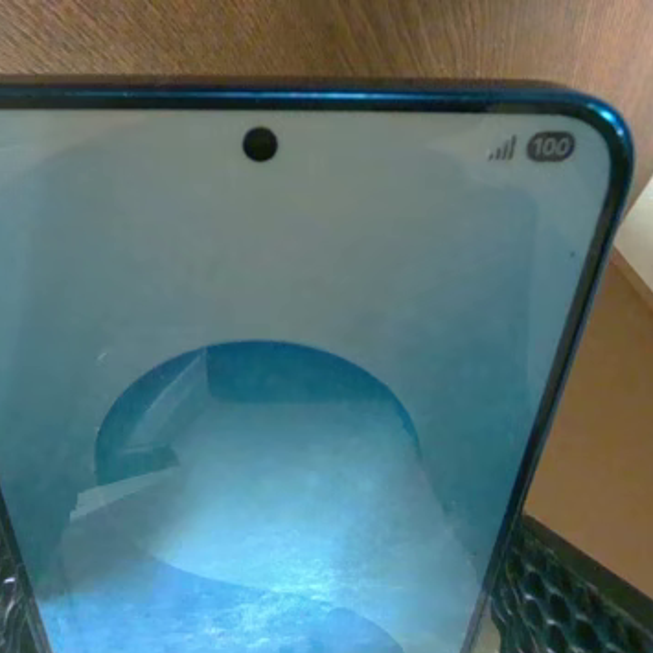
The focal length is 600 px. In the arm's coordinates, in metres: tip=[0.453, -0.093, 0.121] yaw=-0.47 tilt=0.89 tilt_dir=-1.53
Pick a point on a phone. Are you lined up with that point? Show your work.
Phone: pixel (256, 276)
Going straight down, the gripper lands at: (265, 543)
Offset right in the image ≈ 0.012 m
Offset up in the image ≈ 0.040 m
Image right, in the arm's axes = (cos(yaw), sin(yaw)) = (cos(-0.47), sin(-0.47)) = (0.892, -0.453)
Image up, in the arm's axes = (-sin(yaw), cos(yaw)) = (0.453, 0.892)
Move = offset right * image right + offset up * image up = 0.012 * (0.892, -0.453) + 0.040 * (0.453, 0.892) = (0.029, 0.030) m
Target = tip + move = (0.453, -0.093) + (0.029, 0.030) = (0.482, -0.063) m
Distance to move = sqrt(0.029^2 + 0.030^2) = 0.042 m
Lined up (within 0.02 m)? 0.042 >= 0.02, so no
